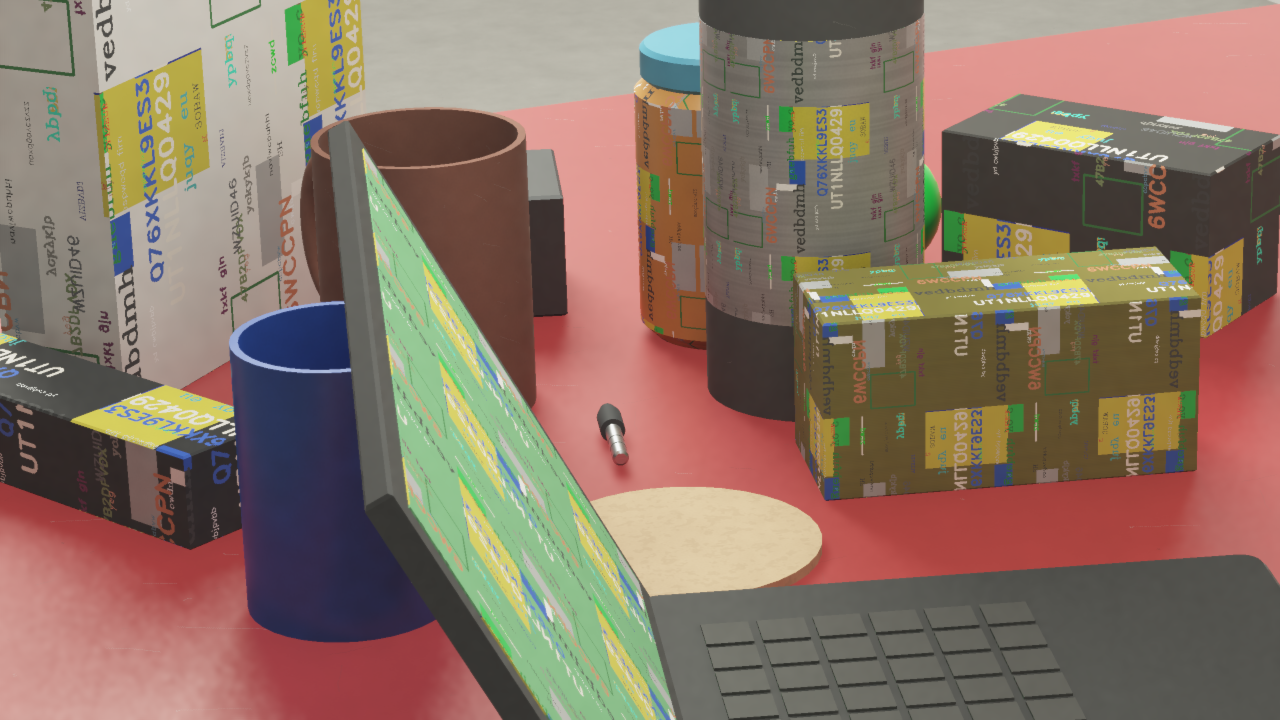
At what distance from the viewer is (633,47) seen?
15.842 feet

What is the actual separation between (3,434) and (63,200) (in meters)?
0.103

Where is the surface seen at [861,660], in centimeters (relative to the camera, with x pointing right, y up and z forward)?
(7.3, -9.9, 118.6)

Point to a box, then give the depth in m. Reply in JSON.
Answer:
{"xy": [995, 372], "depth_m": 1.338}

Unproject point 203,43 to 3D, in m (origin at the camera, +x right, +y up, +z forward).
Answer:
(-0.176, 0.128, 1.458)

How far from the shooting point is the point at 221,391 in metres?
1.475

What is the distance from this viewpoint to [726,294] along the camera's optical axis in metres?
1.424

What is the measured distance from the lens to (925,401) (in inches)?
52.67

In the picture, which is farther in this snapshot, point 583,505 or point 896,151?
point 896,151

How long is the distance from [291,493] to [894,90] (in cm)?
30.9

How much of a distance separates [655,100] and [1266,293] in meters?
0.280

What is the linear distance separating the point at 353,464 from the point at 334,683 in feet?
0.242

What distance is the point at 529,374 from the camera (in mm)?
1440

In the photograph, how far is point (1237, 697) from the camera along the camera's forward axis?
115.2 centimetres

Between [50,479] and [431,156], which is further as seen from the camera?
[431,156]

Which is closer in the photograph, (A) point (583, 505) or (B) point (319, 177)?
(A) point (583, 505)

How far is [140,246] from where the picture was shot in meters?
1.436

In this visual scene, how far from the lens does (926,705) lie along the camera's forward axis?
1152mm
